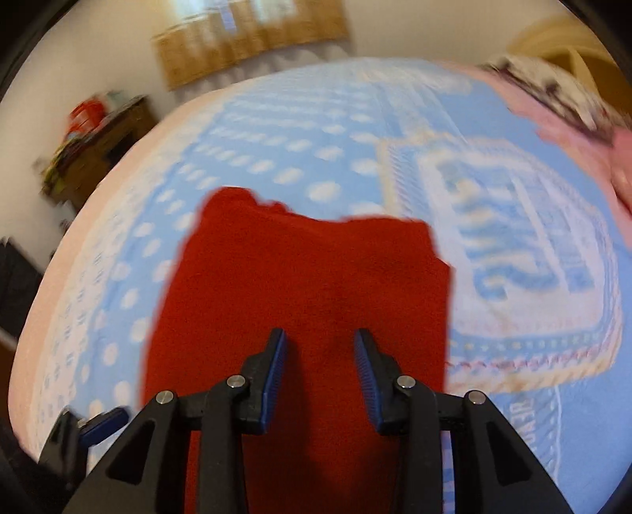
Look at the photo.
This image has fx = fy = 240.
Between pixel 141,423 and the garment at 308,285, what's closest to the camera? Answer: pixel 141,423
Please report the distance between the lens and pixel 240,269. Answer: 156 mm
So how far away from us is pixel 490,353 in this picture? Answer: 133 mm
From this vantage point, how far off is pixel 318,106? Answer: 399 mm
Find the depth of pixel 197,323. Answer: 135 mm
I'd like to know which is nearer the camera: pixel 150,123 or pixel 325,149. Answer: pixel 325,149
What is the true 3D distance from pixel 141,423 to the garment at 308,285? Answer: 112 mm
